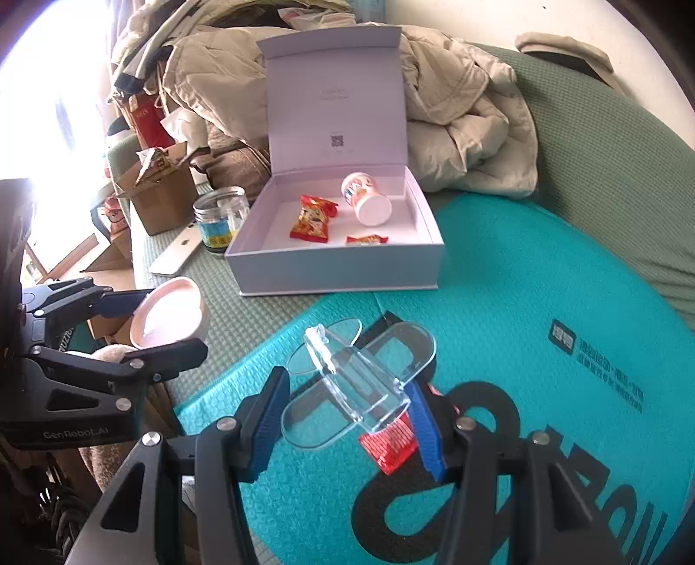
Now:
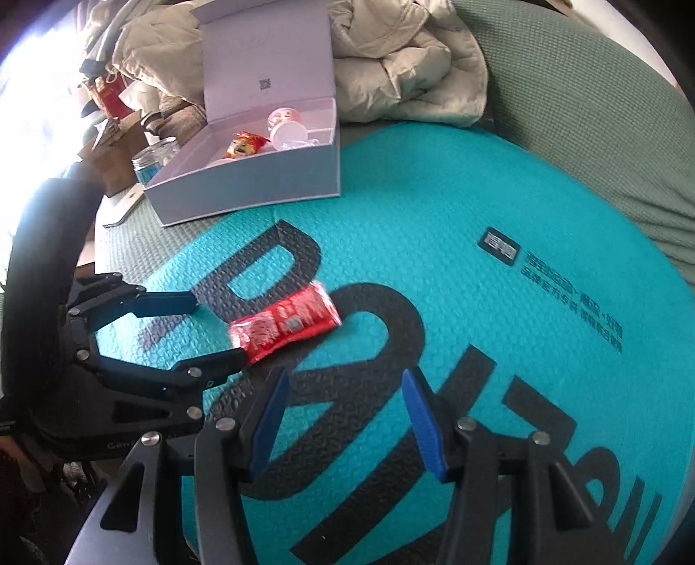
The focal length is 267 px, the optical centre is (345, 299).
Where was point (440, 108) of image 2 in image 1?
[499, 182]
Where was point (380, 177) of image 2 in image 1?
[465, 267]
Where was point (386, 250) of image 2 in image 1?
[486, 348]
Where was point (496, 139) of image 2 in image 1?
[543, 213]
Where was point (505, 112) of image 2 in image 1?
[549, 182]
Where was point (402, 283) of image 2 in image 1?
[502, 380]
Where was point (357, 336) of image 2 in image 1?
hidden
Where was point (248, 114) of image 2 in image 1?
[317, 171]
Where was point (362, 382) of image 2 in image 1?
hidden
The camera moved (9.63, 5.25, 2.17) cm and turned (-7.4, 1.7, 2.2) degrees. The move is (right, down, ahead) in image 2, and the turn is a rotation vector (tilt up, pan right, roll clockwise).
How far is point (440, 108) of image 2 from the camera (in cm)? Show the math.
In image 1: (499, 182)
Lens distortion: too large to triangulate
Depth by eye ≈ 34.7 cm
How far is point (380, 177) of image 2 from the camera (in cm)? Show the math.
In image 1: (465, 267)
Lens distortion: too large to triangulate
Depth by eye ≈ 27.6 cm
